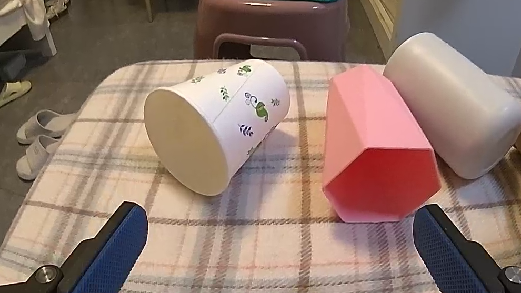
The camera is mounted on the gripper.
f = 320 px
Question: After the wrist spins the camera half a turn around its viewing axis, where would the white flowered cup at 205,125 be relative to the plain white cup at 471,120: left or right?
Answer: Right.

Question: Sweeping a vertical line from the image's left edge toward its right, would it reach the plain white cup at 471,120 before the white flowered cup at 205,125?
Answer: No.

